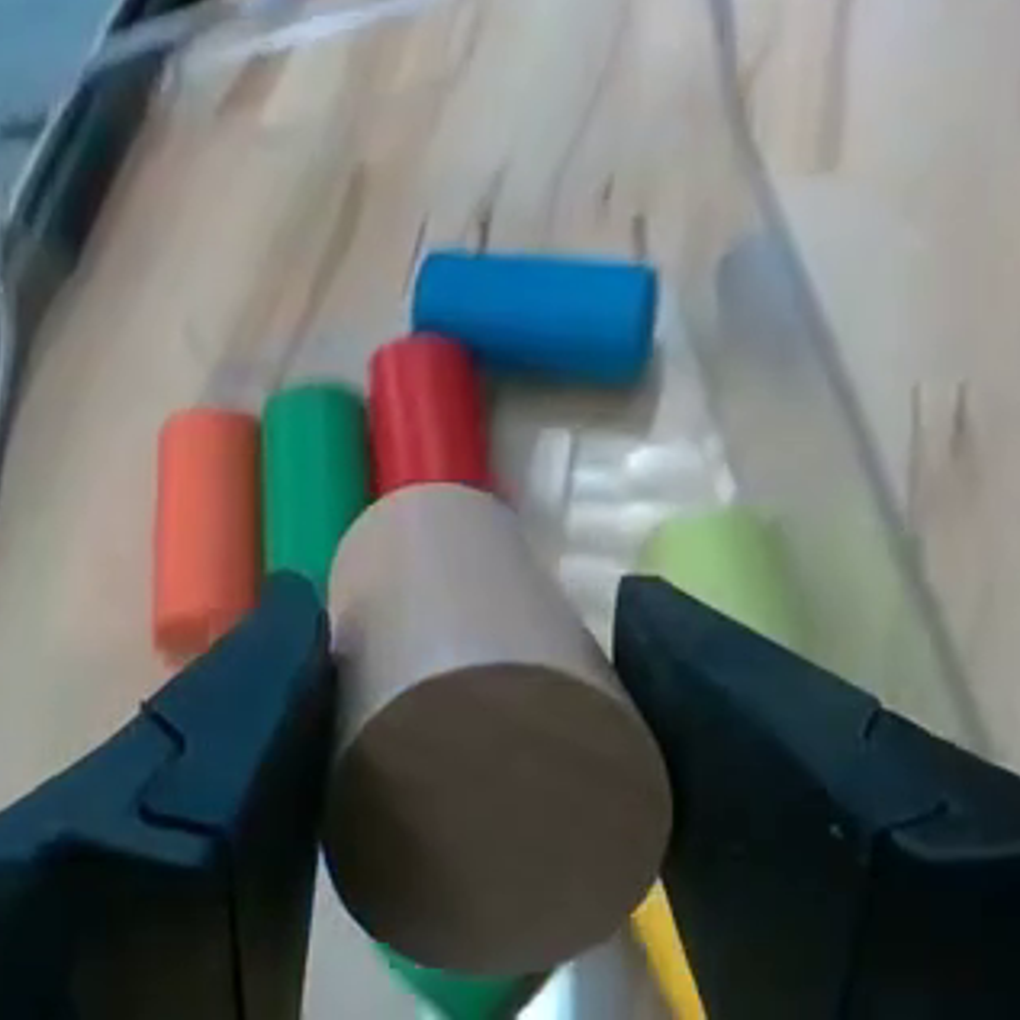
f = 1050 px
will need to grip the blue block, how wide is it
A. 1 cm
B. 3 cm
C. 2 cm
B
From the plain wooden cylinder at (497, 828), how far is the blue block at (551, 313)?
A. 20 cm
B. 37 cm
C. 11 cm
A
Can you tell how far the blue block is from the camera?
A. 27 cm
B. 48 cm
A
Give me a length estimate for the blue block.
A. 3 cm
B. 6 cm
C. 1 cm
B
closer one? the orange cylinder at (210, 516) / the plain wooden cylinder at (497, 828)
A. the orange cylinder
B. the plain wooden cylinder
B
